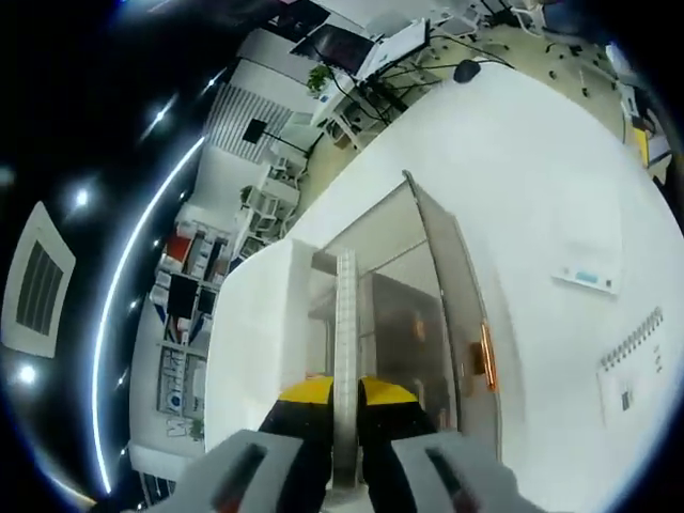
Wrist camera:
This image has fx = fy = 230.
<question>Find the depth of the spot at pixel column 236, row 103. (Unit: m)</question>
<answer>3.151 metres</answer>
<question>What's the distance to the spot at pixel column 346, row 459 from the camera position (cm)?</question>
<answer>6.4 centimetres</answer>
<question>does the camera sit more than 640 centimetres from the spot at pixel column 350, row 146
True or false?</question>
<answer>false</answer>
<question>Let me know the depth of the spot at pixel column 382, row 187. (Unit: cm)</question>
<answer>50.4 centimetres</answer>
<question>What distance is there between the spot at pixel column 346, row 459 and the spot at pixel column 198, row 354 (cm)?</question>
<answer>486.6 centimetres</answer>
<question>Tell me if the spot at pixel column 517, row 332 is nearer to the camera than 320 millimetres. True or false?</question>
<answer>true</answer>
